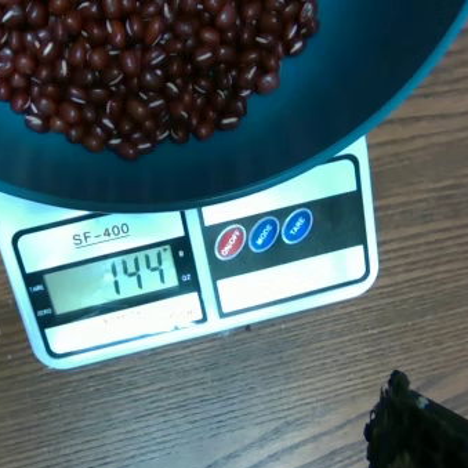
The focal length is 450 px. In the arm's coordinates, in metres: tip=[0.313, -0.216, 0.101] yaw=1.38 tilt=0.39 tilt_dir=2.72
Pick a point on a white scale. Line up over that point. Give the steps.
White scale: at (134, 282)
Spot straight below the gripper: (149, 312)
Offset right in the image ~ -0.006 m
Offset up in the image ~ 0.013 m
Image right, in the arm's axes = (cos(yaw), sin(yaw)) = (cos(1.38), sin(1.38)) = (0.190, 0.982)
Image up, in the arm's axes = (-sin(yaw), cos(yaw)) = (-0.982, 0.190)
Move = offset right * image right + offset up * image up = -0.006 * (0.190, 0.982) + 0.013 * (-0.982, 0.190) = (-0.014, -0.003) m
New position = tip + move = (0.313, -0.216) + (-0.014, -0.003) = (0.299, -0.219) m
Length of the move = sqrt((-0.014)**2 + (-0.003)**2) = 0.014 m
Lined up before moving (within 0.02 m)? 0.014 < 0.02, so yes
